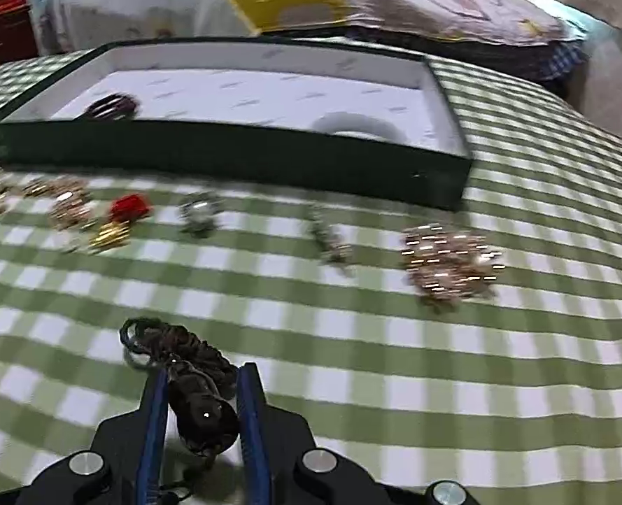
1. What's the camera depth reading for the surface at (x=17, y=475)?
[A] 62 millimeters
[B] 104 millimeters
B
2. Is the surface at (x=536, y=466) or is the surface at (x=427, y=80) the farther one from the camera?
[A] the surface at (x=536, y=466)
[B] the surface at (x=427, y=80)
B
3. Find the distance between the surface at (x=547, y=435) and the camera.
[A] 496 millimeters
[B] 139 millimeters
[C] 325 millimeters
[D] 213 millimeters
B
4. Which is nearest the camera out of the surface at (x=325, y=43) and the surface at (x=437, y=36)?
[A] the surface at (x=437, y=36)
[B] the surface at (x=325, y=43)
B
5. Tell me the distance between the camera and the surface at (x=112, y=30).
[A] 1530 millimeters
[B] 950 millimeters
B
